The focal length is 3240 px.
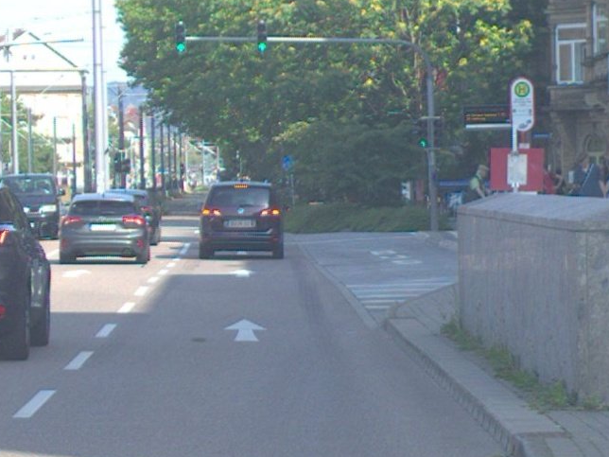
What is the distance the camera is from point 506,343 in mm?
28337

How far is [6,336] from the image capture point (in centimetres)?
2853

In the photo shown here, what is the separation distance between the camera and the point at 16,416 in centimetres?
2149

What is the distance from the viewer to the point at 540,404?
21.1 m
